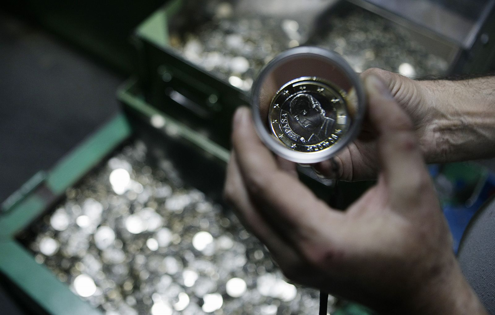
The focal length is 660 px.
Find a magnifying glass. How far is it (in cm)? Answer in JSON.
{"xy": [307, 104], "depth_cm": 31.1}
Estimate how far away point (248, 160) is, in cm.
27.4
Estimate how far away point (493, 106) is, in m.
0.373
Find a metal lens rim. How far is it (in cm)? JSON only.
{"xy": [281, 146], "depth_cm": 28.2}
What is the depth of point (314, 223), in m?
0.262
